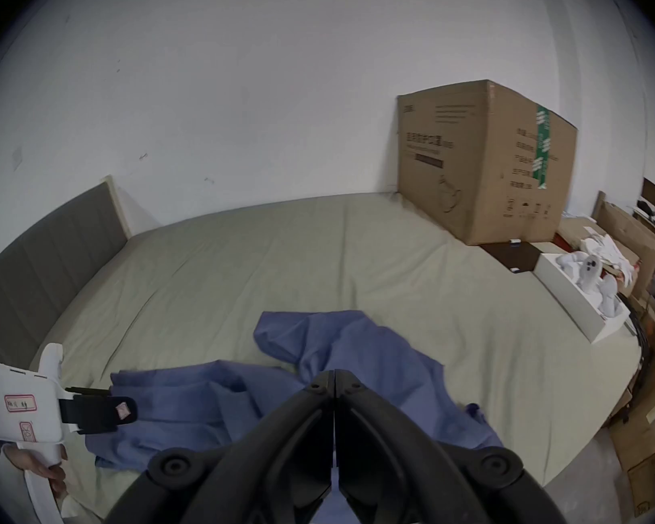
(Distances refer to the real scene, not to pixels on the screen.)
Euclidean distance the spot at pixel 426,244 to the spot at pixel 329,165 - 0.636 m
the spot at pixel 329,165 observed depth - 1.024 m
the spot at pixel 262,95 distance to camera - 0.810 m
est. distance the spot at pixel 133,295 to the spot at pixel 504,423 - 0.873 m
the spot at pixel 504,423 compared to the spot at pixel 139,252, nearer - The spot at pixel 504,423
